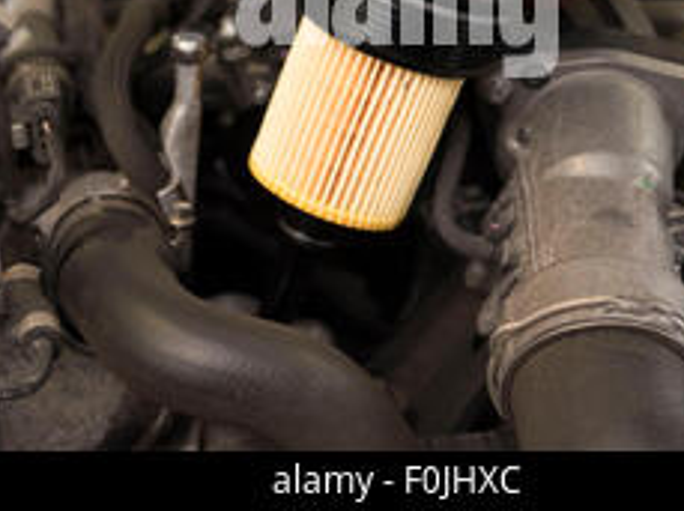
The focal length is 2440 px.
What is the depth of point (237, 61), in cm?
98.9
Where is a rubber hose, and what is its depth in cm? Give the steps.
Pixel: (210, 345)
Edges: (55, 258), (413, 446)
Span in pixels = √((413 − 55)² + (446 − 258)²) = 404 px
Real span ≈ 14.4 cm
Distance from the camera = focal length × real span ÷ span in pixels = 2440 × 14.4 ÷ 404 = 87.0 cm
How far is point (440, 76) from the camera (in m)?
0.889
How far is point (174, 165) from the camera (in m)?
0.958
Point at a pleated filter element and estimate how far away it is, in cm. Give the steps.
Pixel: (350, 132)
Edges: (249, 162), (455, 100)
Span in pixels = √((455 − 249)² + (162 − 100)²) = 215 px
Real span ≈ 8.0 cm
Distance from the camera = focal length × real span ÷ span in pixels = 2440 × 8.0 ÷ 215 = 90.8 cm
